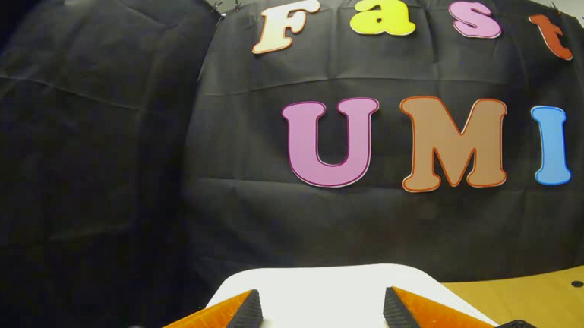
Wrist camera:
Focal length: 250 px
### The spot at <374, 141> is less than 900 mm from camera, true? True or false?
True

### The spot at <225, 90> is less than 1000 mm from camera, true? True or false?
True

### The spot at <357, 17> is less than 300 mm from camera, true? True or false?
False

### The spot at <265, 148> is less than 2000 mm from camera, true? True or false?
True

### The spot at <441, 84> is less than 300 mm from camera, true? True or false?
False

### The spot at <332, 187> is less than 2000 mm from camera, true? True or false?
True

